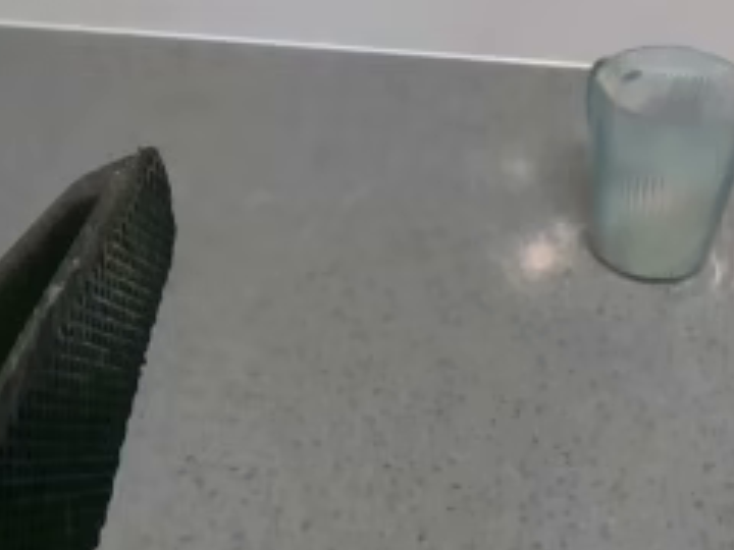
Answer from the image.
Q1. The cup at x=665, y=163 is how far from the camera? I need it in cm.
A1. 50cm, roughly.

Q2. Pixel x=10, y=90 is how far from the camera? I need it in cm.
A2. 72cm, roughly.

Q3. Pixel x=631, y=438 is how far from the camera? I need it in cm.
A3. 46cm, roughly.

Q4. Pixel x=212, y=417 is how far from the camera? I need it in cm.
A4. 48cm, roughly.

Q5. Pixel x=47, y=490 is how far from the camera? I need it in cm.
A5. 9cm, roughly.

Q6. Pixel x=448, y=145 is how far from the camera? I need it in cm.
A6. 66cm, roughly.

